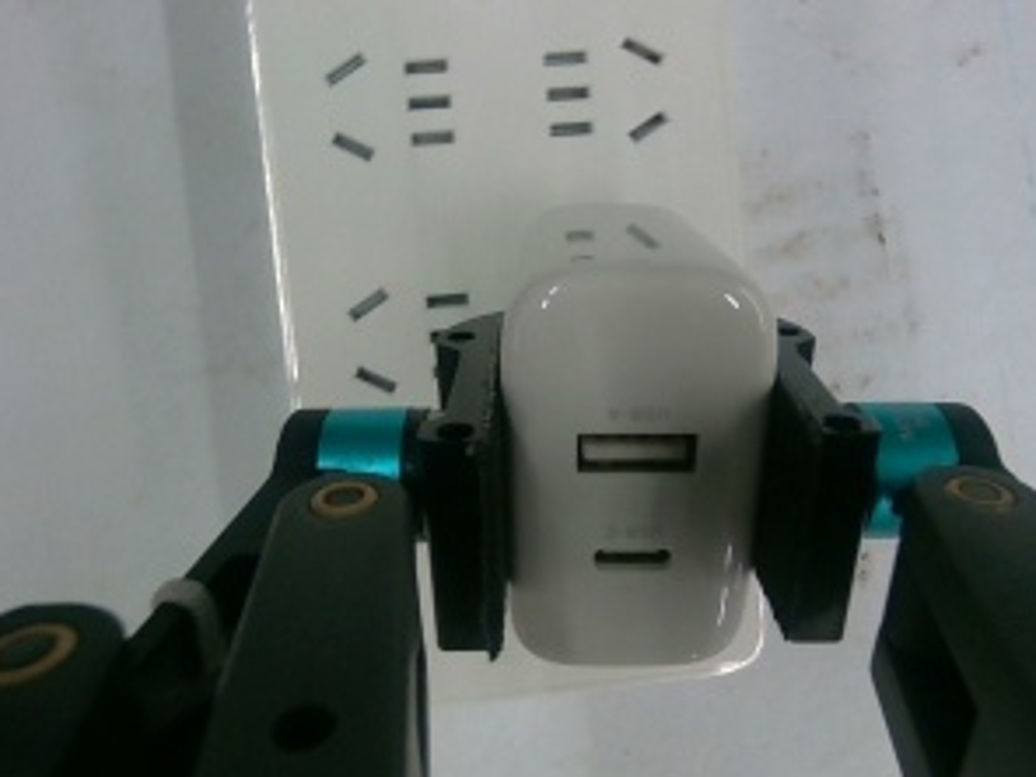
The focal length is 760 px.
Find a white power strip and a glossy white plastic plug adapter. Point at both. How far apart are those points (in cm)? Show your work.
White power strip: pixel (460, 113), depth ≈ 13.6 cm
Glossy white plastic plug adapter: pixel (635, 341), depth ≈ 8.7 cm
Difference in the image plane ≈ 5.3 cm
Depth difference = 13.6 - 8.7 = 4.9 cm
Total distance = sqrt(difference in the image plane^2 + depth difference^2) = sqrt(5.3^2 + 4.9^2) = 7.2 cm
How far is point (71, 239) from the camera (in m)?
0.161
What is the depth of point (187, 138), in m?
0.161
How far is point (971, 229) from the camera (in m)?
0.176
